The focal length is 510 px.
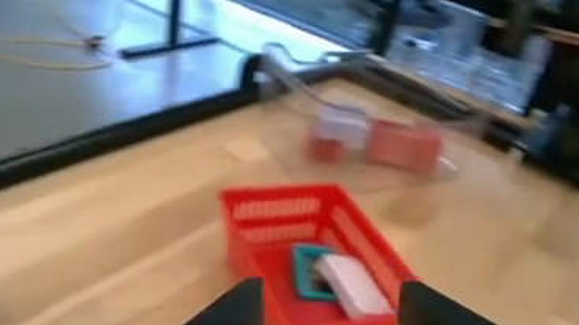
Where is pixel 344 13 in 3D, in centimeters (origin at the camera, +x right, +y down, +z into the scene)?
(40.7, -110.2, 391.5)

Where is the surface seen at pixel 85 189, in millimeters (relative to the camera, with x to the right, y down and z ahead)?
(-189, 25, 466)

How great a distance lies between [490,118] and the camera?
809 millimetres

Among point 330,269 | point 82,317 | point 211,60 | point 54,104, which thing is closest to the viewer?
point 82,317

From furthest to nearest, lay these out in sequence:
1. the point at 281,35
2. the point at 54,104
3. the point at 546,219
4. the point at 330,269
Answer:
1. the point at 281,35
2. the point at 54,104
3. the point at 546,219
4. the point at 330,269

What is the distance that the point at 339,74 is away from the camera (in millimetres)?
862

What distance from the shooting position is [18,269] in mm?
367

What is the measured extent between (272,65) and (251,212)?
0.699 ft

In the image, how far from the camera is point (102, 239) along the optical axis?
0.415 metres

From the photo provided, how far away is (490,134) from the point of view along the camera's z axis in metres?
0.761

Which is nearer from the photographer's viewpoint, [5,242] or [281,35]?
[5,242]

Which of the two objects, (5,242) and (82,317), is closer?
(82,317)

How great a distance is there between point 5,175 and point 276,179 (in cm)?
26.0

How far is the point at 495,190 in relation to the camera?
0.638 metres

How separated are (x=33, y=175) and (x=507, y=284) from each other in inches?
17.96

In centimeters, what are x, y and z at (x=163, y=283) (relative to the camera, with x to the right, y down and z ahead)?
(-9.8, 9.4, 38.7)

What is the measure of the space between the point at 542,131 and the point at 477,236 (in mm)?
310

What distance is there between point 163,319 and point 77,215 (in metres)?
0.138

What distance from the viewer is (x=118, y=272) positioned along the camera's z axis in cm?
38.7

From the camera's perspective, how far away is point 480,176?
0.665 meters

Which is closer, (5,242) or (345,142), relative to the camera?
(5,242)

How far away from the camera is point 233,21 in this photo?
4.071 m

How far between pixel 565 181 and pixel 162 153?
546mm
